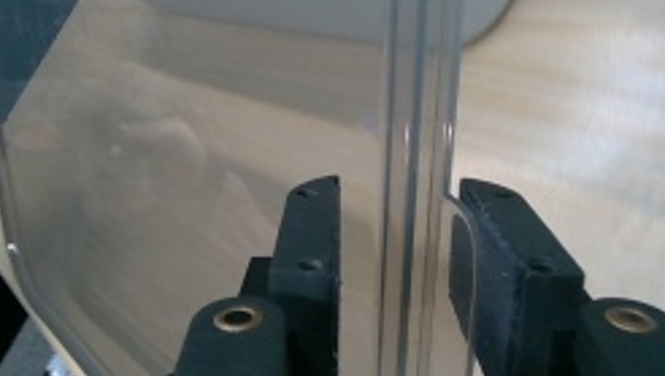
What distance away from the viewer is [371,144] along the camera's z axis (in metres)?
0.137

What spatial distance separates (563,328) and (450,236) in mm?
26

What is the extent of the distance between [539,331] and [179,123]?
0.157 m

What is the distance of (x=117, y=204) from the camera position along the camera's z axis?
228mm

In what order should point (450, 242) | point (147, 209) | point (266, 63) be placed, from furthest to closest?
point (147, 209) > point (266, 63) > point (450, 242)

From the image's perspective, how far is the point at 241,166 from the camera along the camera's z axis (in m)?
0.179

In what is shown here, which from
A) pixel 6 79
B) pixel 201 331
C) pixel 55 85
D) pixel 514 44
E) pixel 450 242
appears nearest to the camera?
pixel 201 331

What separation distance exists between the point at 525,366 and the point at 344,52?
3.95 inches

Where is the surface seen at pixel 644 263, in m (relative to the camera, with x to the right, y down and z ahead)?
(0.096, 0.023, 0.177)

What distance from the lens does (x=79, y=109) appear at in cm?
25.1

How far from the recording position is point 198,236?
19.1cm

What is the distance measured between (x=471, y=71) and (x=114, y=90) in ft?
0.475

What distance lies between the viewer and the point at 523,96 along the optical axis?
0.741 ft

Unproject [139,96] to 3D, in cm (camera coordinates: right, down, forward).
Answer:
(-7.2, -3.4, 22.1)

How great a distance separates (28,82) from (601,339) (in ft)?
0.936

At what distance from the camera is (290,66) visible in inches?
6.67

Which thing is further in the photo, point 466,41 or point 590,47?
point 466,41

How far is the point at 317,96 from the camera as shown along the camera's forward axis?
16.1 centimetres

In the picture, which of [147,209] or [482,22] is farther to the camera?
[482,22]

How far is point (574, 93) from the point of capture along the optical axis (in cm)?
21.3

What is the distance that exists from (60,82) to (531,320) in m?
0.247

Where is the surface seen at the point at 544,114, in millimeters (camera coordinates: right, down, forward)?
(79, -27, 217)

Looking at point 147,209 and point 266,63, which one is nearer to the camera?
point 266,63
